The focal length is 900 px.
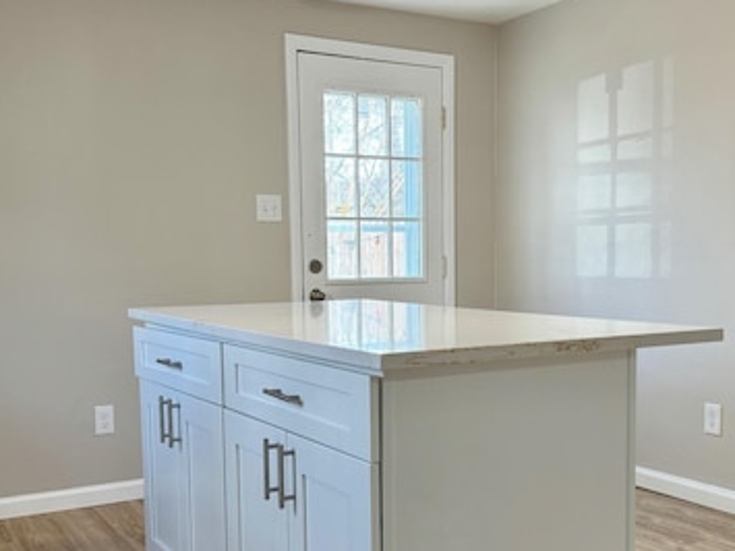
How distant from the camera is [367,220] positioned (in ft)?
14.0

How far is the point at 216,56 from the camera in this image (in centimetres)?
392

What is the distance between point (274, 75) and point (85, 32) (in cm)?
79

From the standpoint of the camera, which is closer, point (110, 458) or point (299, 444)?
point (299, 444)

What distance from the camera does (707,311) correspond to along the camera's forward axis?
3458mm

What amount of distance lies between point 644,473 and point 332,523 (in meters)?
2.52

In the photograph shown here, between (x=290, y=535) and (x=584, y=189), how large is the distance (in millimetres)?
2667

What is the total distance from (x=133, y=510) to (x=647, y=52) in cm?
279

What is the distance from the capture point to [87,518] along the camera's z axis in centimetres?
350

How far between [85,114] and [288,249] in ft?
3.29

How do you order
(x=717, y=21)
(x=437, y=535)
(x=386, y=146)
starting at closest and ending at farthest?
1. (x=437, y=535)
2. (x=717, y=21)
3. (x=386, y=146)

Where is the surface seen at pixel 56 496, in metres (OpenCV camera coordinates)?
(-1.24, 0.88, 3.61)

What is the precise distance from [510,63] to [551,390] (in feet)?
10.3

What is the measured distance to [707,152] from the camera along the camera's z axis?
11.4 ft

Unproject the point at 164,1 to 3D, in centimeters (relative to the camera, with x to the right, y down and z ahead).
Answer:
(-83, -111, 382)

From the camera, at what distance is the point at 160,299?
382cm

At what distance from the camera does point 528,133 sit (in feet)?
14.4

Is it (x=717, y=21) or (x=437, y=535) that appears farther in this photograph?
(x=717, y=21)

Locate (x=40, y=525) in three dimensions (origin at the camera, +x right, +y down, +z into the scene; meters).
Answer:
(-1.24, 0.95, 3.42)

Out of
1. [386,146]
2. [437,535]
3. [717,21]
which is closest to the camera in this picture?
[437,535]

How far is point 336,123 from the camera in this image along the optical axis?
419 centimetres

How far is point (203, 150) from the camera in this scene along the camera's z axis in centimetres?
389

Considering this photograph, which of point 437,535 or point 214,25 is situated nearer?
point 437,535
